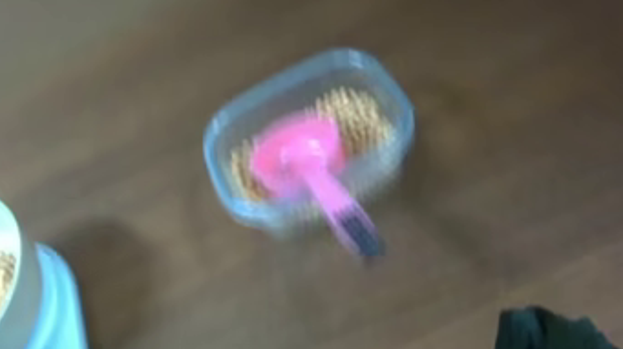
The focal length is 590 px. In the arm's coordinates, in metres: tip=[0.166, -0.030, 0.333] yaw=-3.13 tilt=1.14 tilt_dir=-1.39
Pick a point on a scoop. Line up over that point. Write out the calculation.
Scoop: pixel (296, 150)
Where the gripper would land: below the image
Offset right in the image ≈ -0.046 m
Offset up in the image ≈ 0.239 m
Image right, in the arm's axes = (cos(yaw), sin(yaw)) = (cos(-3.13), sin(-3.13)) = (-1.000, -0.012)
Image up, in the arm's axes = (-sin(yaw), cos(yaw)) = (0.012, -1.000)
Move = offset right * image right + offset up * image up = -0.046 * (-1.000, -0.012) + 0.239 * (0.012, -1.000) = (0.049, -0.238) m
Goal = tip + move = (0.166, -0.030) + (0.049, -0.238) = (0.215, -0.268) m
Distance to move = sqrt(0.049^2 + (-0.238)^2) = 0.243 m
Lined up already (within 0.02 m)? 0.243 >= 0.02, so no
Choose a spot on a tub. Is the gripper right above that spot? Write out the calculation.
Tub: pixel (379, 90)
Where the gripper would land: below the image
Offset right in the image ≈ 0.023 m
Offset up in the image ≈ 0.288 m
Image right, in the arm's axes = (cos(yaw), sin(yaw)) = (cos(-3.13), sin(-3.13)) = (-1.000, -0.012)
Image up, in the arm's axes = (-sin(yaw), cos(yaw)) = (0.012, -1.000)
Move = offset right * image right + offset up * image up = 0.023 * (-1.000, -0.012) + 0.288 * (0.012, -1.000) = (-0.020, -0.288) m
Goal = tip + move = (0.166, -0.030) + (-0.020, -0.288) = (0.146, -0.318) m
Distance to move = sqrt((-0.020)^2 + (-0.288)^2) = 0.289 m
Lined up (within 0.02 m)? 0.289 >= 0.02, so no
